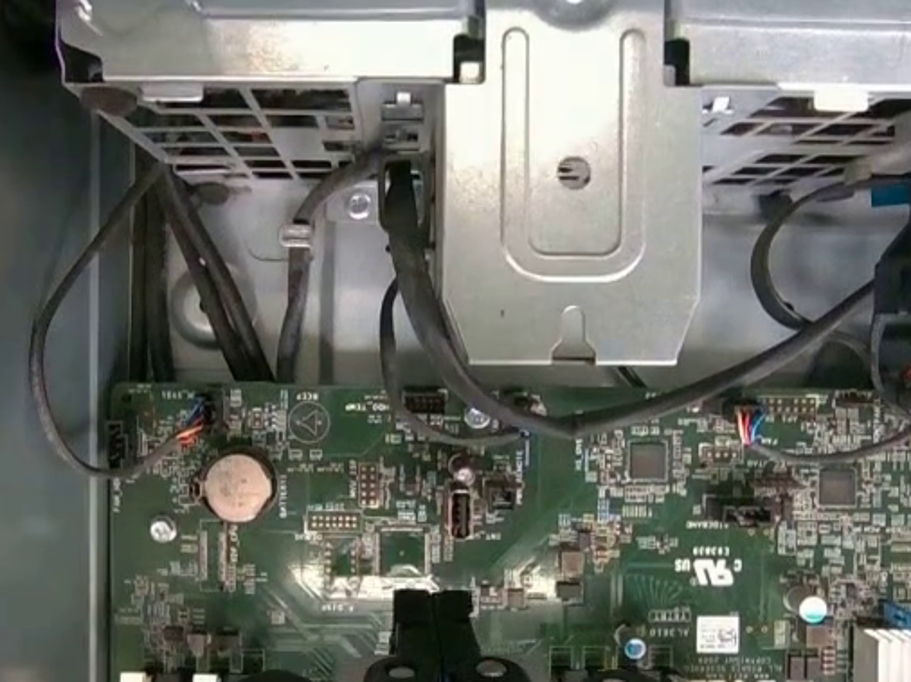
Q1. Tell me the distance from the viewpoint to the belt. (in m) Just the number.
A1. no belt in this image

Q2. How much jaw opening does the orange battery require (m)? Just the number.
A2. not in view

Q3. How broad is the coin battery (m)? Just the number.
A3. 0.021

